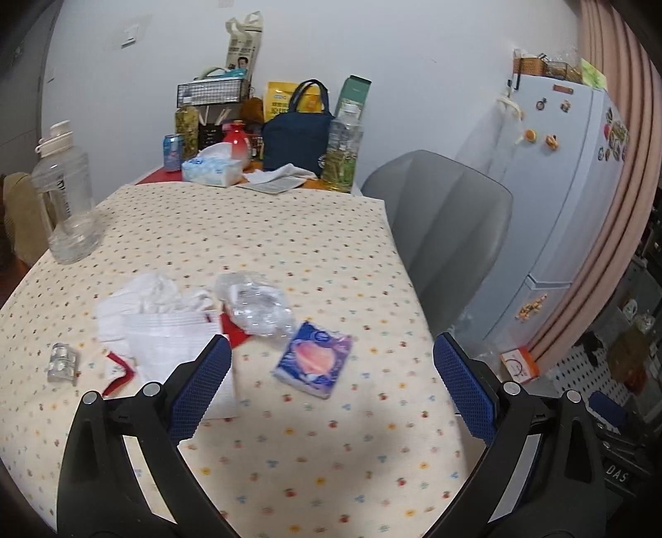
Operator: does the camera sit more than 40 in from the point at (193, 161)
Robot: no
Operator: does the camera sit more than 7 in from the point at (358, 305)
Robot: yes
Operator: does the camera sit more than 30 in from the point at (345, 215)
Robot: no
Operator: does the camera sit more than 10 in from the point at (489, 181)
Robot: yes
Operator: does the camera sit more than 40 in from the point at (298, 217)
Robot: no
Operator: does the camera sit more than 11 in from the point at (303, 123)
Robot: yes
